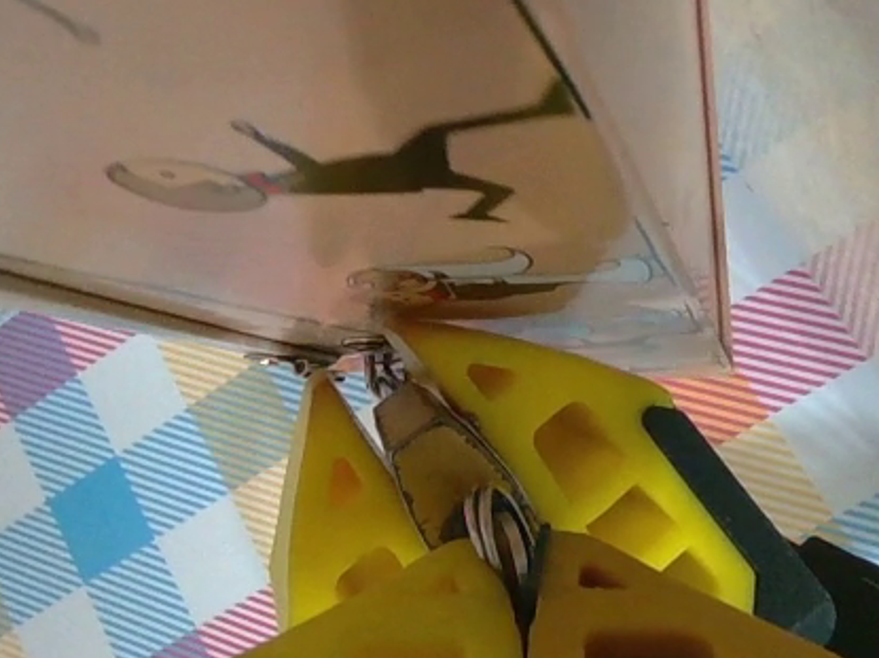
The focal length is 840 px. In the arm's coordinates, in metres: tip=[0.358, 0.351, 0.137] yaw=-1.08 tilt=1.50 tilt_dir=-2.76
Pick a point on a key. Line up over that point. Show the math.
Key: pixel (507, 529)
Where the gripper would land: right of the picture
Offset right in the picture ~ -0.007 m
Offset up in the picture ~ -0.001 m
Picture right, in the arm's axes = (cos(yaw), sin(yaw)) = (cos(-1.08), sin(-1.08)) = (0.471, -0.882)
Picture up, in the arm's axes = (-sin(yaw), cos(yaw)) = (0.882, 0.471)
Move = offset right * picture right + offset up * picture up = -0.007 * (0.471, -0.882) + (-0.001) * (0.882, 0.471) = (-0.004, 0.006) m
New position = tip + move = (0.358, 0.351) + (-0.004, 0.006) = (0.354, 0.357) m
Distance to move = sqrt((-0.004)**2 + 0.006**2) = 0.007 m
Lined up already (within 0.02 m)? 0.007 < 0.02, so yes
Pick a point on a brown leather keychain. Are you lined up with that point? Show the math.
Brown leather keychain: pixel (431, 451)
Where the gripper would land: right of the picture
Offset right in the picture ~ -0.013 m
Offset up in the picture ~ -0.014 m
Picture right, in the arm's axes = (cos(yaw), sin(yaw)) = (cos(-1.08), sin(-1.08)) = (0.471, -0.882)
Picture up, in the arm's axes = (-sin(yaw), cos(yaw)) = (0.882, 0.471)
Move = offset right * picture right + offset up * picture up = -0.013 * (0.471, -0.882) + (-0.014) * (0.882, 0.471) = (-0.018, 0.005) m
New position = tip + move = (0.358, 0.351) + (-0.018, 0.005) = (0.340, 0.356) m
Distance to move = sqrt((-0.018)**2 + 0.005**2) = 0.019 m
Lined up (within 0.02 m)? 0.019 < 0.02, so yes
